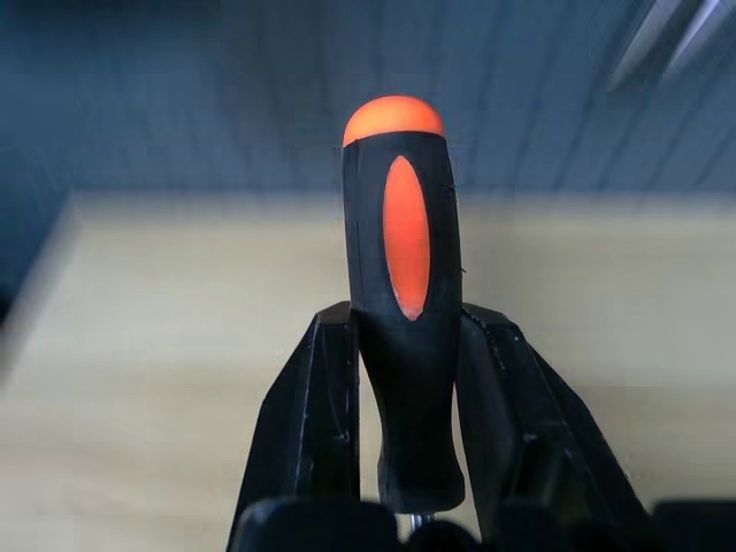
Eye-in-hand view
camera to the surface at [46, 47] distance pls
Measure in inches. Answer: 8.2 inches
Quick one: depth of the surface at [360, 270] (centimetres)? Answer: 9.3 centimetres
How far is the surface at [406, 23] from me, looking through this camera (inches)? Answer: 7.2 inches
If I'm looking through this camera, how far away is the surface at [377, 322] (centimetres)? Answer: 9.1 centimetres
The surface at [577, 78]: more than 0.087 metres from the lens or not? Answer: yes
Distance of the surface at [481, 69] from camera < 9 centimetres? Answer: no
